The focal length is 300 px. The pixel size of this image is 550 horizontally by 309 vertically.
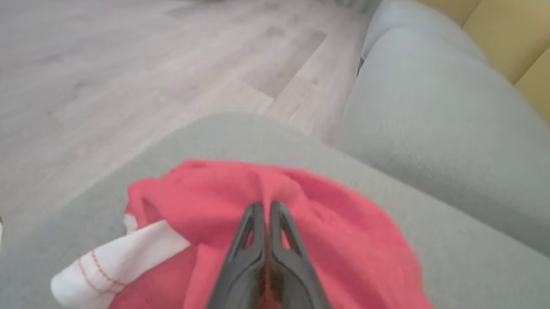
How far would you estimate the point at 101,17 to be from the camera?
4.102 ft

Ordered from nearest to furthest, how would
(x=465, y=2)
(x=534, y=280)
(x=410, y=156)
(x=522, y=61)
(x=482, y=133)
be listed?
(x=534, y=280) < (x=410, y=156) < (x=482, y=133) < (x=522, y=61) < (x=465, y=2)

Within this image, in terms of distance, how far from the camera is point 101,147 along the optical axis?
72.3 centimetres

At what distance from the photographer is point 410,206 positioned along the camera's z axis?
1.043ft

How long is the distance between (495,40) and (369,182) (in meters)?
1.811

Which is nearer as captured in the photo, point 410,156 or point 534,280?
point 534,280

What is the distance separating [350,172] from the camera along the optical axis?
336mm

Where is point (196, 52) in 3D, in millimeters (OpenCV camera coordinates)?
(-327, -422, 1281)

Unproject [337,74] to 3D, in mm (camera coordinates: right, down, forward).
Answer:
(327, -414, 1636)

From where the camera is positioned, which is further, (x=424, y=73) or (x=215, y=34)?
(x=215, y=34)

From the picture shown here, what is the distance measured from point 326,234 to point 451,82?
0.800 m

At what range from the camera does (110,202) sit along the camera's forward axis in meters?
0.209

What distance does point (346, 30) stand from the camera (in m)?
2.457

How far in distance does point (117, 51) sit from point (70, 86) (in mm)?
287

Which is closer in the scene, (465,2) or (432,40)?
(432,40)

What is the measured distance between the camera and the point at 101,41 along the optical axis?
1105 mm

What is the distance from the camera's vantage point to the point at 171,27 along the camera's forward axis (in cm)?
138.8

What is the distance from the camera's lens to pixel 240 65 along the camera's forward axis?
1331 millimetres

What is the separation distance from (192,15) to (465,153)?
1.483m

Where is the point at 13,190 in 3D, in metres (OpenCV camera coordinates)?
(-0.521, 0.070, 0.563)

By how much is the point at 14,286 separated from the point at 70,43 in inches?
44.70

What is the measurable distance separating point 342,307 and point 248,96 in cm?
106.7

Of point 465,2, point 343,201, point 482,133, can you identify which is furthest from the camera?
point 465,2
